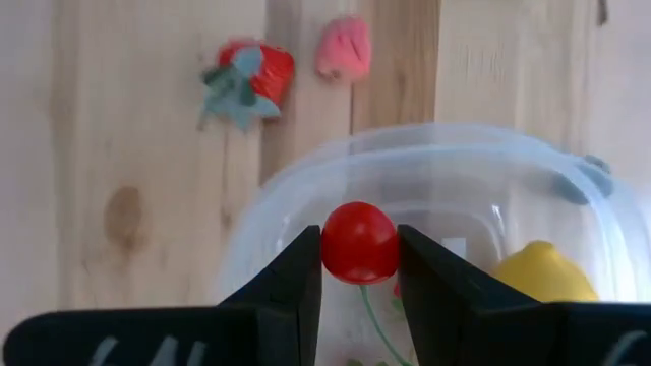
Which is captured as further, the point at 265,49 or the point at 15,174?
the point at 15,174

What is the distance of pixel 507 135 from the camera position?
0.172m

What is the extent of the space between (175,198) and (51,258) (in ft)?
0.233

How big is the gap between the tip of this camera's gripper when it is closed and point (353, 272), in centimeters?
1.6

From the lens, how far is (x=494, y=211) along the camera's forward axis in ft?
0.572

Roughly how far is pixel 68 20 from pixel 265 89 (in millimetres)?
108

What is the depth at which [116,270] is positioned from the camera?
0.169m

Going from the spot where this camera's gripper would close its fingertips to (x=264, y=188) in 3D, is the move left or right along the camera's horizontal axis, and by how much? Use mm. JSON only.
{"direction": "left", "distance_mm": 43}

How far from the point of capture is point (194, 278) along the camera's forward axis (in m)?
0.170

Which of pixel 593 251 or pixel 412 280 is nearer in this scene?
pixel 412 280

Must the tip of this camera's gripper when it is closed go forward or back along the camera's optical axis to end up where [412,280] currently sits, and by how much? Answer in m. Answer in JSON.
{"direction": "back", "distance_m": 0.025}

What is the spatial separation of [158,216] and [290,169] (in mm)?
72

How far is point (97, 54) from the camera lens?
15.9 centimetres

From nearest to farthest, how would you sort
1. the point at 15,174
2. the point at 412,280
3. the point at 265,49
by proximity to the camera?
1. the point at 412,280
2. the point at 265,49
3. the point at 15,174

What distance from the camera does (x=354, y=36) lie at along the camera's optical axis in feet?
0.483

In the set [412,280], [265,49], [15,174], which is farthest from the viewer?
[15,174]

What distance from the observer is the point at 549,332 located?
0.039 metres

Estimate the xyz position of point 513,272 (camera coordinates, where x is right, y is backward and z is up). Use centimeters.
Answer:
(8.0, -14.1, -3.8)

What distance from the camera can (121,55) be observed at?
160mm

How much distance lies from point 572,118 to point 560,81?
2.1 cm

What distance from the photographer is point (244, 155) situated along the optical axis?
0.163 metres

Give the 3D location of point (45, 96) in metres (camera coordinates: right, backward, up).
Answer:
(-0.139, -0.159, 0.043)

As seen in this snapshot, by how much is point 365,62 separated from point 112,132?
0.129 metres

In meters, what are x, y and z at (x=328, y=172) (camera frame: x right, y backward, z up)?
(0.000, -0.166, 0.006)

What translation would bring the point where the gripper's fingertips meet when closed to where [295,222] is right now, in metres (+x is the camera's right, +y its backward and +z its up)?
(-0.028, -0.058, 0.000)

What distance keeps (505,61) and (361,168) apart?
9.5cm

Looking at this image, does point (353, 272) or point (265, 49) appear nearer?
point (353, 272)
